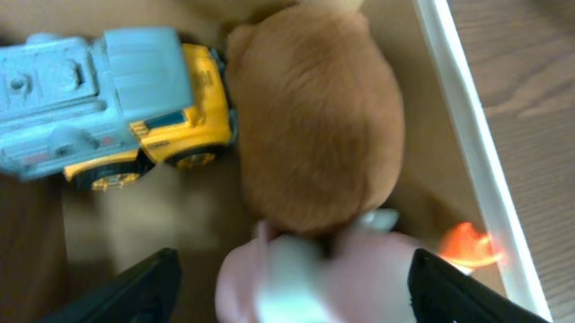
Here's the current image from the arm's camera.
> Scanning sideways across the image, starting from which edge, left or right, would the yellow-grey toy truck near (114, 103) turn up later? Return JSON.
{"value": "right"}
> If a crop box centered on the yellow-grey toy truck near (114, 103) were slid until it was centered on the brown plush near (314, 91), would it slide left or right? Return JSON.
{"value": "right"}
